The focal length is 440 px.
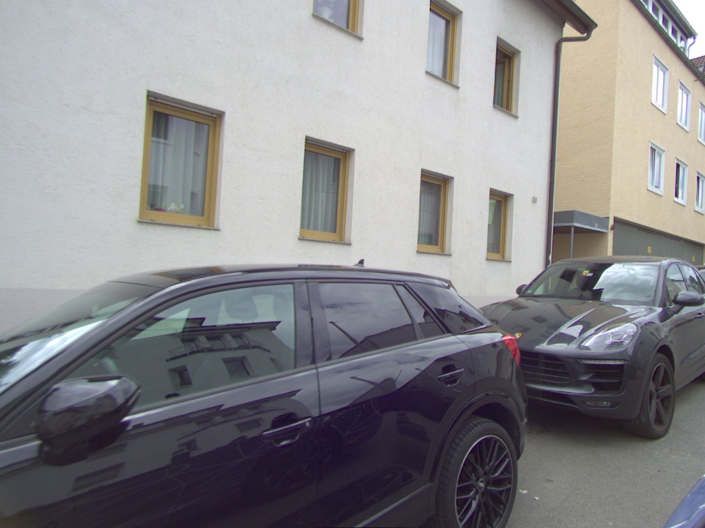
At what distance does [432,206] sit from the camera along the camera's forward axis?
785 cm

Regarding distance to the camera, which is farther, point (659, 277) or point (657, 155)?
point (657, 155)

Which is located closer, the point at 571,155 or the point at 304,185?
the point at 304,185

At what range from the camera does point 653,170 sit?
14862 mm

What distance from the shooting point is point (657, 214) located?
46.6 feet

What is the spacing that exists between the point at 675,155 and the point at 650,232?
3022mm

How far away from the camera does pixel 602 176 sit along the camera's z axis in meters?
12.4

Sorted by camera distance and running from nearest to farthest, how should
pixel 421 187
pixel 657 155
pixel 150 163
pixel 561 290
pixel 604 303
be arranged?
pixel 604 303
pixel 150 163
pixel 561 290
pixel 421 187
pixel 657 155

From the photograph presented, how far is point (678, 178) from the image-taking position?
15.4 meters

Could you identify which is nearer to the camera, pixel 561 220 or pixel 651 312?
pixel 651 312

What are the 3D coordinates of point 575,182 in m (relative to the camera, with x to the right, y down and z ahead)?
(6.73, -2.38, 12.99)

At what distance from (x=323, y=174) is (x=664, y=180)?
13737mm

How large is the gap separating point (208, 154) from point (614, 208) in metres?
11.6

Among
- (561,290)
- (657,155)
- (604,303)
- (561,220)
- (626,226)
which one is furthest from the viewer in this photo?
(657,155)

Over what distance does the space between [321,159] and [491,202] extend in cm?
400

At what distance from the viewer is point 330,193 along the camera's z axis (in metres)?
6.54

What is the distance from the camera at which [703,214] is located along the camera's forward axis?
17437 millimetres

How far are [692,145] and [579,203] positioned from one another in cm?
756

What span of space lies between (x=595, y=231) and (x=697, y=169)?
8157 mm

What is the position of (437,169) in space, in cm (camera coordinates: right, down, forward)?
(145, -156, 742)

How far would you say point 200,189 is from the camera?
5.31 meters

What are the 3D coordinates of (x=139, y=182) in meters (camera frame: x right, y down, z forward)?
(-2.28, -0.85, 4.76)

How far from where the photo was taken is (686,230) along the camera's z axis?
16.1m
